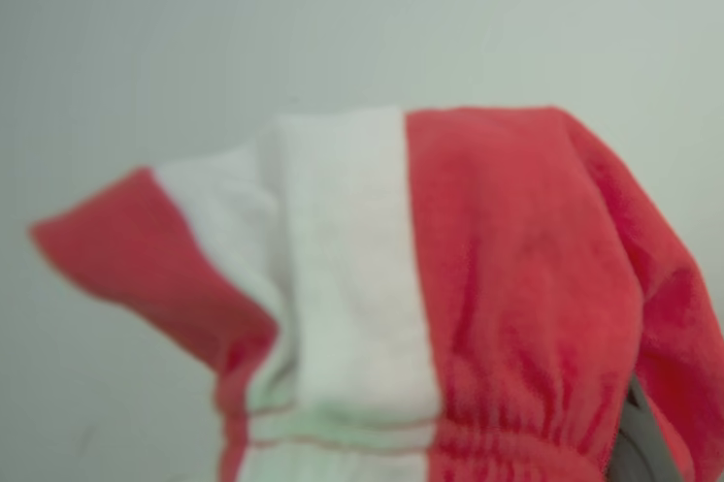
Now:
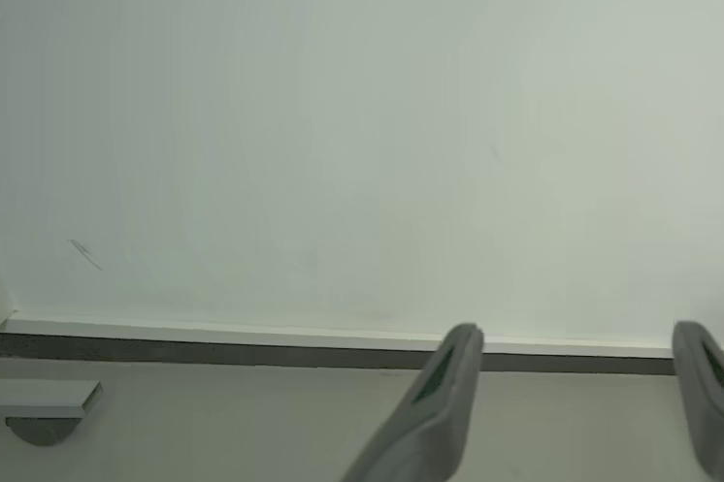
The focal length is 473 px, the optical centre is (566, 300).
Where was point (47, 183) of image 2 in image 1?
out of view
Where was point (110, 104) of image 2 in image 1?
out of view
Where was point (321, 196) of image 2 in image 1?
[90, 387]
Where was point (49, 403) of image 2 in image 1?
out of view
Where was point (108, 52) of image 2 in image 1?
out of view
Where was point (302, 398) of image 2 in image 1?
out of view
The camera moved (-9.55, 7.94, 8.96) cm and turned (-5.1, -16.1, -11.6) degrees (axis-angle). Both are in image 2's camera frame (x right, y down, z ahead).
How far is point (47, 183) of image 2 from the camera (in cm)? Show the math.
Match in image 1: out of view, so can't triangulate
Depth: about 49.9 cm
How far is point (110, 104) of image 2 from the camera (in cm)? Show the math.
Match in image 1: out of view, so can't triangulate
Depth: about 47.4 cm
